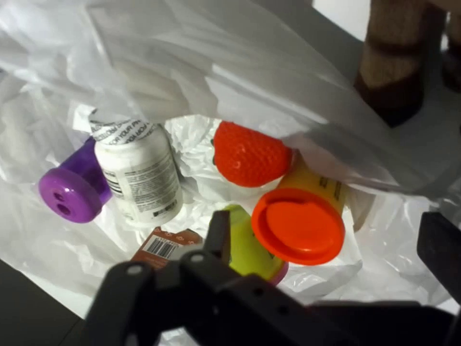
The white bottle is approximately 4.4 centimeters in width.
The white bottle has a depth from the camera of 21.5 centimeters.
